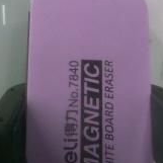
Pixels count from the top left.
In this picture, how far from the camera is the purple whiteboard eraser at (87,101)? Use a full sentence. The camera sees the purple whiteboard eraser at (87,101) at a depth of 7.9 cm.
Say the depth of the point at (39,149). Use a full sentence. The point at (39,149) has a depth from the camera of 7.4 cm.
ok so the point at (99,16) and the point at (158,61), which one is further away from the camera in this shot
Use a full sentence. Seen from the camera, of the point at (99,16) and the point at (158,61) the further one is the point at (158,61).
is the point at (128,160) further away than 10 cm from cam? no
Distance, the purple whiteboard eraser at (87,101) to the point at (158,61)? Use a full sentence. The Euclidean distance from the purple whiteboard eraser at (87,101) to the point at (158,61) measures 13.3 cm.
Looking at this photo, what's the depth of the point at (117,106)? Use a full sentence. By my estimate, the point at (117,106) is 8.1 cm from the camera.
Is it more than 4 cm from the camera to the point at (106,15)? yes
